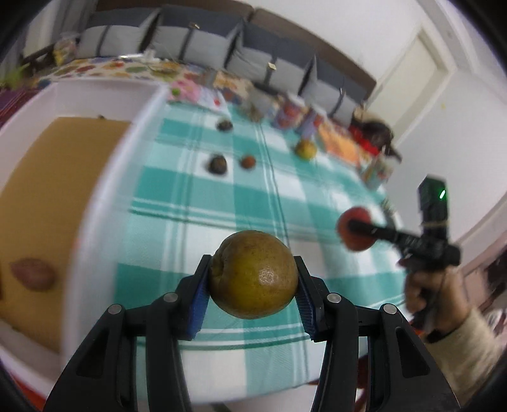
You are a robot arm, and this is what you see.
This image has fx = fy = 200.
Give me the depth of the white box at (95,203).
5.2 in
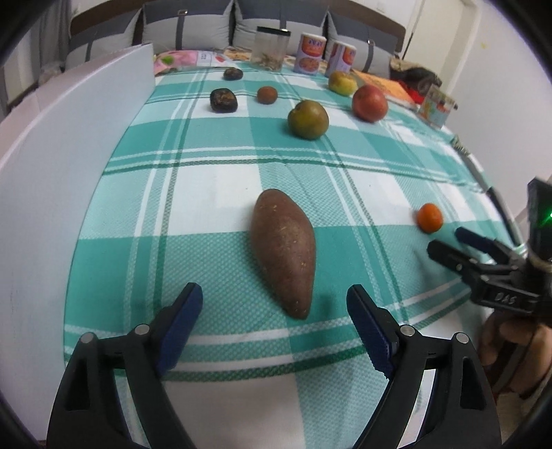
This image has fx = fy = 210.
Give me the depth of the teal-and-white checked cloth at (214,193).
6.7 in
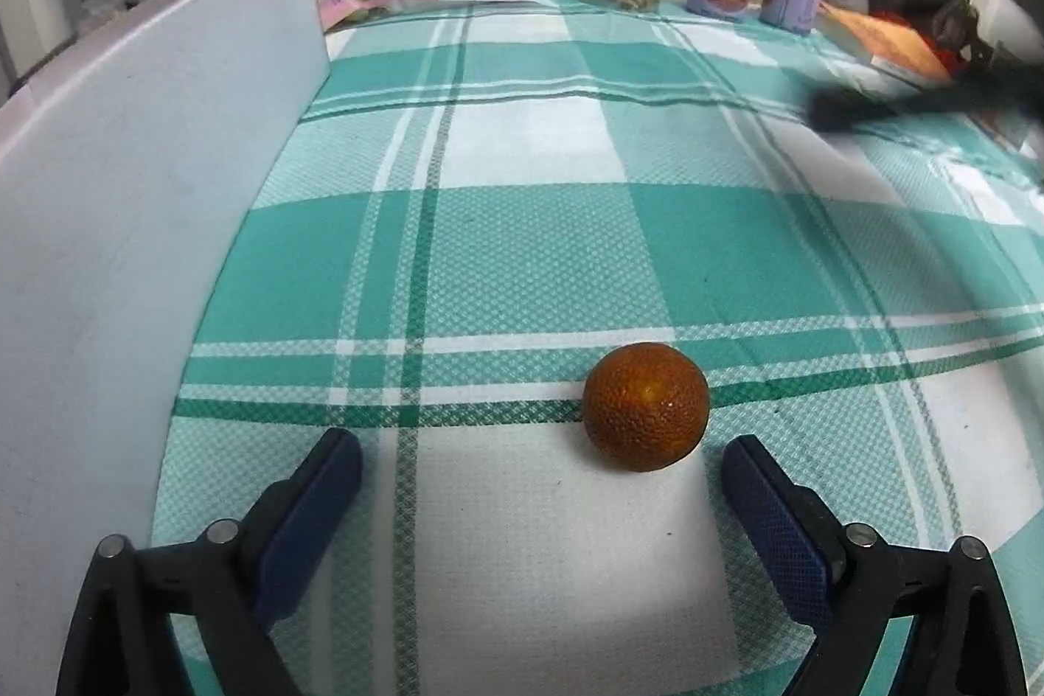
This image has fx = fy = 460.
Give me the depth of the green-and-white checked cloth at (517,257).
6.1 in
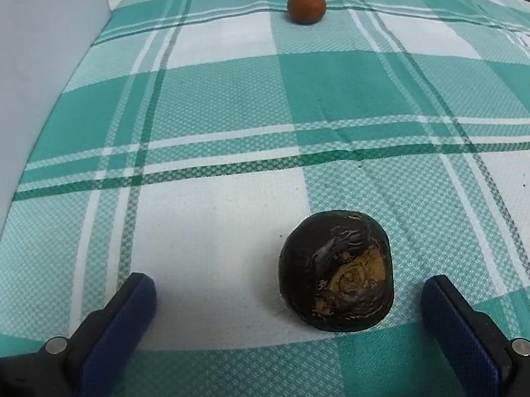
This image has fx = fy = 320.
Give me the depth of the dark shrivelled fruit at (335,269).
3.6 in
